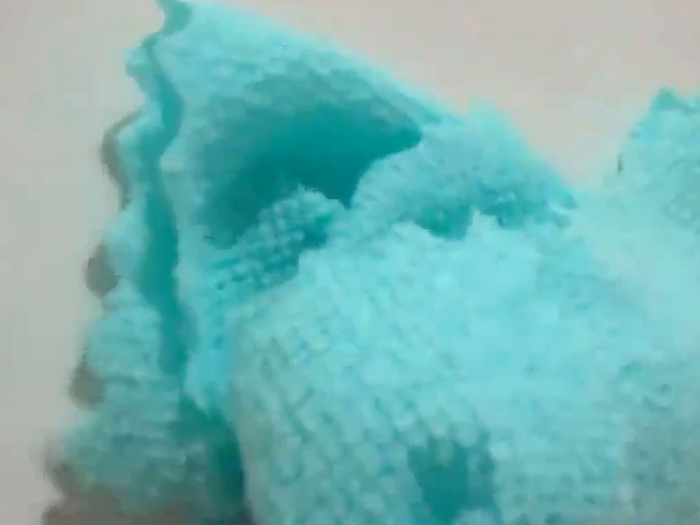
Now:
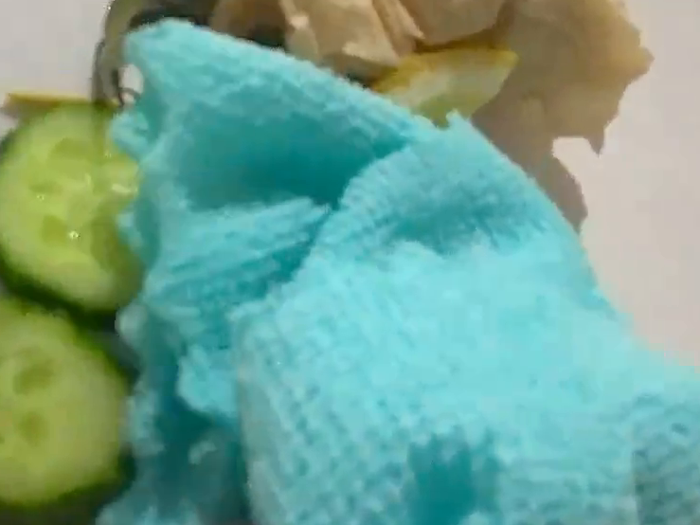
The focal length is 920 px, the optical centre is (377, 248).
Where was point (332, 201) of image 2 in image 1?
moved
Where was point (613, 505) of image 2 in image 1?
moved
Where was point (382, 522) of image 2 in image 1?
moved
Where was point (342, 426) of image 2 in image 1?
moved
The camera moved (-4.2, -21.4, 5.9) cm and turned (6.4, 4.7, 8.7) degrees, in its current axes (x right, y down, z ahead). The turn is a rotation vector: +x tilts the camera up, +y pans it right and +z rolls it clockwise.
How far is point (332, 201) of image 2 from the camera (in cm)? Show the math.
In image 1: it moved, so can't triangulate
Depth by eye ≈ 10.6 cm
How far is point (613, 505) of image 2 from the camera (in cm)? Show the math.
In image 1: it moved, so can't triangulate
Depth by eye ≈ 8.8 cm
